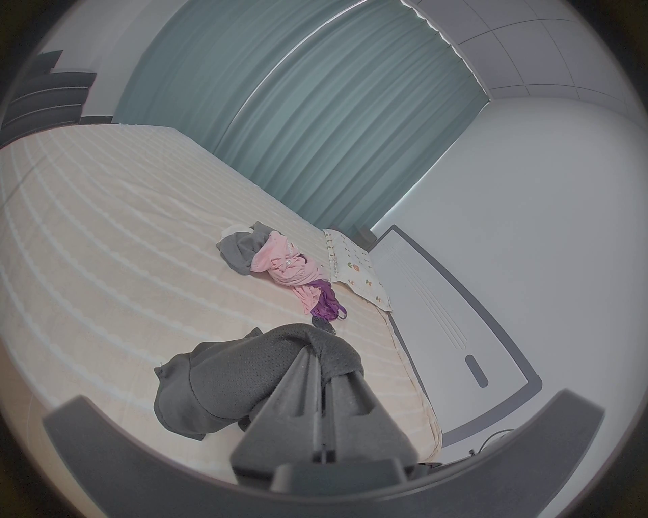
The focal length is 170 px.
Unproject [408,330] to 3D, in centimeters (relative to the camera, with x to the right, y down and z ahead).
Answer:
(46.3, 38.8, 85.4)

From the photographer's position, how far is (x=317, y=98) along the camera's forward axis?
3.767 feet

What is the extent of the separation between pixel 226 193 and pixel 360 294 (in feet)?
2.888

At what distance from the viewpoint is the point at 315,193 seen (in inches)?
63.22

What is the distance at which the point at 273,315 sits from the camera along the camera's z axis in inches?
18.05

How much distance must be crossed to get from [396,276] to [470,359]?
693 mm

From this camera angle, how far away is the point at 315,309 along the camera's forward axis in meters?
0.588

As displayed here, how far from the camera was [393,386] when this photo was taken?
0.540 m

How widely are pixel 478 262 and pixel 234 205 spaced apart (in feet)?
4.141

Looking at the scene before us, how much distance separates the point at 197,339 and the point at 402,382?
29.27 inches

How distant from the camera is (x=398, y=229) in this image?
55.40 inches

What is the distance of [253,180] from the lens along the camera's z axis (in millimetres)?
1481

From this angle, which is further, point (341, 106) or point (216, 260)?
point (341, 106)

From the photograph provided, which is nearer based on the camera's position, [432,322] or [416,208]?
[432,322]

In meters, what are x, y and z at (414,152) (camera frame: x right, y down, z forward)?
(0.902, -1.054, 1.439)

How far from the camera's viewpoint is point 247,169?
1424mm

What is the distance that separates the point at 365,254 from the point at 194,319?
4.262 ft

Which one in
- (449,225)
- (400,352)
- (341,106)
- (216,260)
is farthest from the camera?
(341,106)

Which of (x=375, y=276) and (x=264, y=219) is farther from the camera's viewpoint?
(x=375, y=276)

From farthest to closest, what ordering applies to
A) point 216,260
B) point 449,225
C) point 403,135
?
point 403,135 > point 449,225 > point 216,260

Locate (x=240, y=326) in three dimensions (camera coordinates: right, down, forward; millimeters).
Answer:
(-191, 154, 363)

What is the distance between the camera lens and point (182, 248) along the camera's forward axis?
0.384 m

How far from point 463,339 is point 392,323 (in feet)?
1.341
